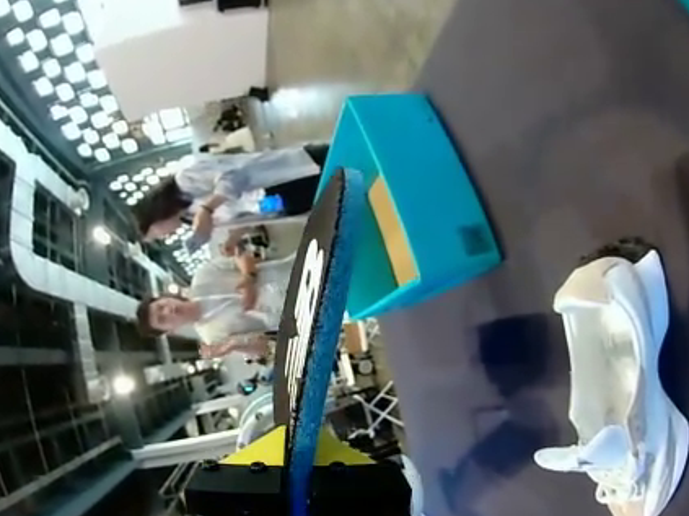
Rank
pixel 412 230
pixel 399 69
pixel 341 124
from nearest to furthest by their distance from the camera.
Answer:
pixel 412 230
pixel 341 124
pixel 399 69

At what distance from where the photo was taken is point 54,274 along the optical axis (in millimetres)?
4188

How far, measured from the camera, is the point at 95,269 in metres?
5.616

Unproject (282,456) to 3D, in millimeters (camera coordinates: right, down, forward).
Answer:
(-17, 58, 88)

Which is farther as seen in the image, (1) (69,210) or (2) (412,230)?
(1) (69,210)

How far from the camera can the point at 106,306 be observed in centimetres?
552.4

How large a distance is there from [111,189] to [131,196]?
0.517m

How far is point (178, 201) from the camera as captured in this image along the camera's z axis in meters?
1.303

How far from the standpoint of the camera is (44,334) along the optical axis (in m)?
3.847

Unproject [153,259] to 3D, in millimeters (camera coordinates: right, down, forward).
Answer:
(-4546, -63, 7361)

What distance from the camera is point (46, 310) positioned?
400.4cm

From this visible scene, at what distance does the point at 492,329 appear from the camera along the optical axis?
19.49 inches

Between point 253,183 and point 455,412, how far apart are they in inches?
42.02

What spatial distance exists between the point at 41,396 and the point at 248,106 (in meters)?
6.475

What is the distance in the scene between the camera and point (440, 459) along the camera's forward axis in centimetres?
71.2

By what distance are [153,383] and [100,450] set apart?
217.1 cm

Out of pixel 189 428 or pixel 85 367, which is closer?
pixel 85 367

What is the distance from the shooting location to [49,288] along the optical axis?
13.146ft

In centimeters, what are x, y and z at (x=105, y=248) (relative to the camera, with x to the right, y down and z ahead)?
(-490.1, -35.3, 586.7)

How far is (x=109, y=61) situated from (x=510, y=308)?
20.126 feet

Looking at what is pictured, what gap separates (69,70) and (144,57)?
5.011 feet

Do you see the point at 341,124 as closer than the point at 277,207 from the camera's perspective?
Yes

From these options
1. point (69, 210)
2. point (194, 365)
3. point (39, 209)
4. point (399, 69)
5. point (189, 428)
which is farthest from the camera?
point (194, 365)
